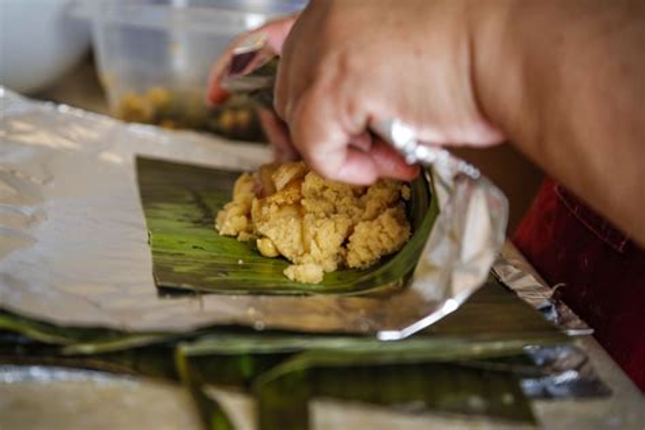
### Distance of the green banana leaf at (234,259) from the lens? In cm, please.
60.8 centimetres

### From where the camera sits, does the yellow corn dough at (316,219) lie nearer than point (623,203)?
no

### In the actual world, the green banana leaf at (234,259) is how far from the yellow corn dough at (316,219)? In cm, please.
5.0 centimetres

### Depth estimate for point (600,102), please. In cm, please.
49.1 centimetres

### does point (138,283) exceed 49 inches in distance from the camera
no

